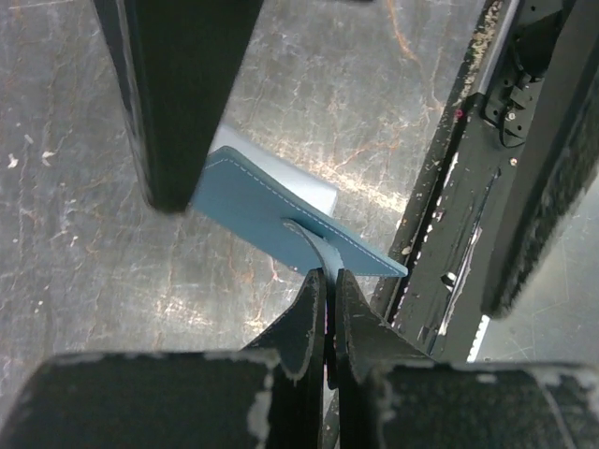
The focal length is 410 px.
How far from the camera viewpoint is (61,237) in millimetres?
363

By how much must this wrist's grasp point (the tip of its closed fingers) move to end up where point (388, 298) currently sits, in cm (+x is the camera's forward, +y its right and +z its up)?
(29.9, 8.9, -6.4)

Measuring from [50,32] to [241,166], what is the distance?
12.00 inches

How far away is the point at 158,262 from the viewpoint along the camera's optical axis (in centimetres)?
38.4

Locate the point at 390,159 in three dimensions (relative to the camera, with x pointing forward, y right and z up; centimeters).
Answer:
(43.7, 10.1, 7.1)

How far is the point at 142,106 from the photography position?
9.7 centimetres

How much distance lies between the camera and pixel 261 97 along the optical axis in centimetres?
39.9

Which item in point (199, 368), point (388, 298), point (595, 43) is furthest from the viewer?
point (388, 298)

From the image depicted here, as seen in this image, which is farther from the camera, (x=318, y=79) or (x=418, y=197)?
(x=418, y=197)

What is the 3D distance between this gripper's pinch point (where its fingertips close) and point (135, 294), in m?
0.285

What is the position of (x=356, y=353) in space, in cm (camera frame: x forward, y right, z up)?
(7.4, 1.1, -2.4)

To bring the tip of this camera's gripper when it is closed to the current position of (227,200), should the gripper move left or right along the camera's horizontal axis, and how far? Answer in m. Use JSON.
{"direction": "left", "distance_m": 0.042}

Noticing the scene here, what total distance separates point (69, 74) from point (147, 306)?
0.688ft

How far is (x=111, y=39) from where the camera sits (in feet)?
0.305

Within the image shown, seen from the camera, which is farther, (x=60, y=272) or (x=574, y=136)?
(x=60, y=272)

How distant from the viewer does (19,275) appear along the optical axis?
35.7 centimetres

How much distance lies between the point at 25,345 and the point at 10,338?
1.3 centimetres

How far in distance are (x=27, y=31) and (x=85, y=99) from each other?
64 millimetres

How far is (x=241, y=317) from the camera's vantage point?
1.332 ft

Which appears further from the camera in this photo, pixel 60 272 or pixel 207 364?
pixel 60 272

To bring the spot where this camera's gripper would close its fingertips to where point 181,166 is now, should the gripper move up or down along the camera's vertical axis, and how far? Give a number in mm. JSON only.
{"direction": "up", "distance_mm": 35}

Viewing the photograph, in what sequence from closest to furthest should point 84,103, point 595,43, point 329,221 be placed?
point 595,43 < point 329,221 < point 84,103

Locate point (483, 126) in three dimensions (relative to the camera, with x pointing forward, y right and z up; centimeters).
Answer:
(46.4, 21.9, 11.7)

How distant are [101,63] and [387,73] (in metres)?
0.274

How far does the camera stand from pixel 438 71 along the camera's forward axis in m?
0.446

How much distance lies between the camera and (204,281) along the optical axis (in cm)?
39.5
